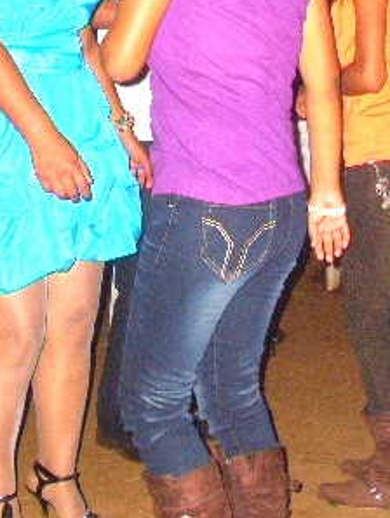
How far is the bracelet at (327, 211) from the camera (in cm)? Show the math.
Opposite edges: (308, 211), (346, 211)
True size ≈ 6.8 cm
Size in pixels = 346 - 308 = 38 px
Focal length ≈ 1120 px
Distance from the camera = focal length * true size / size in pixels = 1120 * 6.8 / 38 = 200.4 cm
